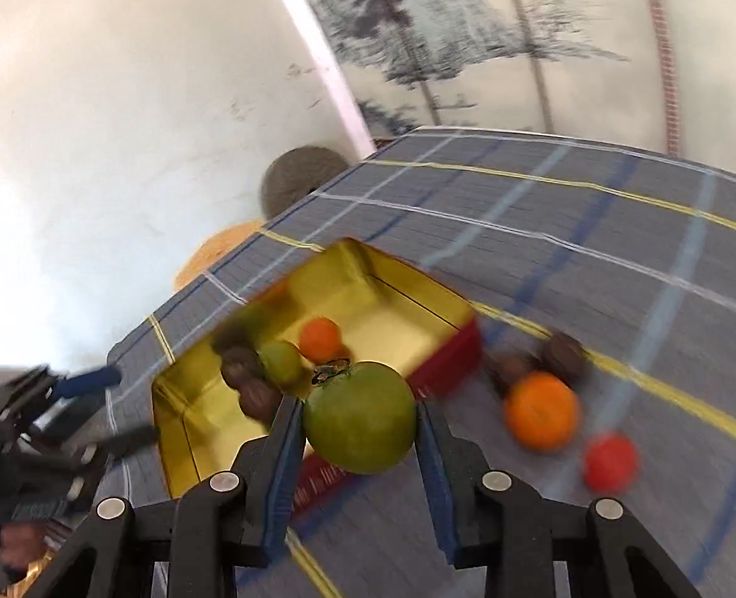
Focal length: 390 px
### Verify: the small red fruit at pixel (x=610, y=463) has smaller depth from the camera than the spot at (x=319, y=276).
yes

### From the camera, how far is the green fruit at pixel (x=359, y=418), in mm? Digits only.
101

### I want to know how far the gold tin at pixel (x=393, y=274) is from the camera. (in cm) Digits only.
32.1

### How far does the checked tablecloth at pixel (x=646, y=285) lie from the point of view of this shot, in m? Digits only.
0.242

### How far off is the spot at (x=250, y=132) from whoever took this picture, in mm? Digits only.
1560

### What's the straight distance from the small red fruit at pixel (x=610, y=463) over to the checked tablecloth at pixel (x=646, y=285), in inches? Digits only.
6.4

